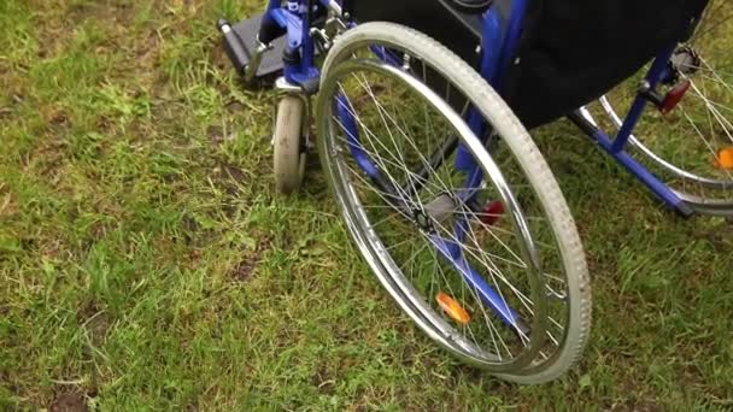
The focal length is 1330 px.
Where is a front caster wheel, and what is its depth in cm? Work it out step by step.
Position in the image: (289, 145)
Edge pixels: (286, 194), (291, 96)
Size in the image = sqrt((291 - 286)^2 + (194 - 96)^2) = 98 px
Actual size ≈ 17.0 cm
Depth = focal length * actual size / size in the image = 1330 * 17.0 / 98 = 230.7 cm
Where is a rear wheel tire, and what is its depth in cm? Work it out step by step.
Position in the image: (433, 207)
Edge pixels: (342, 37), (559, 374)
Size in the image = sqrt((559 - 342)^2 + (374 - 37)^2) = 401 px
Actual size ≈ 62.4 cm
Depth = focal length * actual size / size in the image = 1330 * 62.4 / 401 = 207.0 cm
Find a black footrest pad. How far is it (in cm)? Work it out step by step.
Position in the image: (251, 42)
Edge pixels: (244, 21), (279, 72)
Size in the image = sqrt((279 - 244)^2 + (72 - 21)^2) = 62 px
Actual size ≈ 12.1 cm
Depth = focal length * actual size / size in the image = 1330 * 12.1 / 62 = 259.6 cm
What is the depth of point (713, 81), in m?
2.41
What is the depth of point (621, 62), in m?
1.93
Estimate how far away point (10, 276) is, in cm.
232.6
